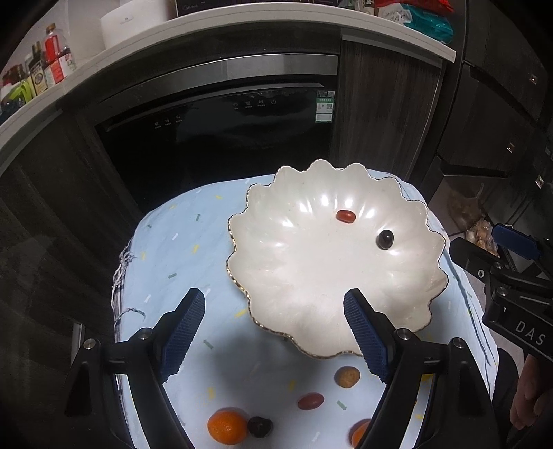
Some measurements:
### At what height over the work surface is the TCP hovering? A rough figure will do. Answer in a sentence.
The tips are 136 mm up.

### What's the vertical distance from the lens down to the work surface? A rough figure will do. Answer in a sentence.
The camera is at 262 mm.

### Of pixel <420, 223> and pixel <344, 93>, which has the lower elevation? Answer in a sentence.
Pixel <420, 223> is lower.

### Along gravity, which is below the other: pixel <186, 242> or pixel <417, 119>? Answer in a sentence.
Pixel <186, 242> is lower.

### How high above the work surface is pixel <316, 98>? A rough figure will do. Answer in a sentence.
Its height is 112 mm.

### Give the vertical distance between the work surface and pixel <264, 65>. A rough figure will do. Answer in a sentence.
Its height is 194 mm.

